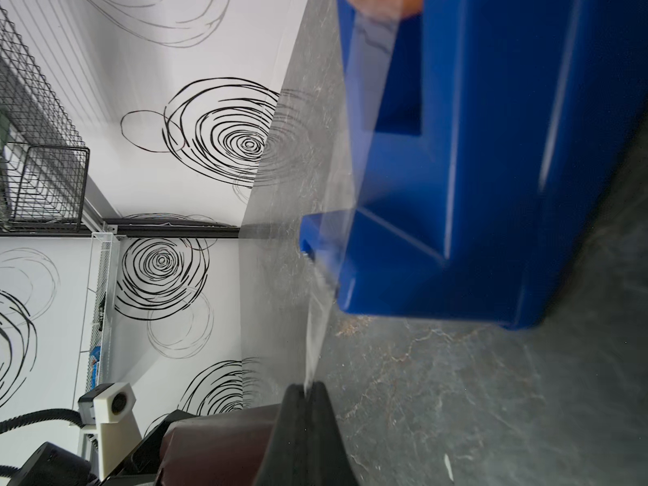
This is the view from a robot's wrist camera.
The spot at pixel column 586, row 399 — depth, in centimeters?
8.2 centimeters
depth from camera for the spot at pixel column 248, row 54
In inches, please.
15.7 inches
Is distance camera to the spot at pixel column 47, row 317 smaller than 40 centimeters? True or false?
False
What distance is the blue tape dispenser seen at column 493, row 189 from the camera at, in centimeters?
6.6 centimeters
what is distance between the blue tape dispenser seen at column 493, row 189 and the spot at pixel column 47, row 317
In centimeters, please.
103.6 centimeters
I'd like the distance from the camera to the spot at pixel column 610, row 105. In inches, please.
2.5 inches
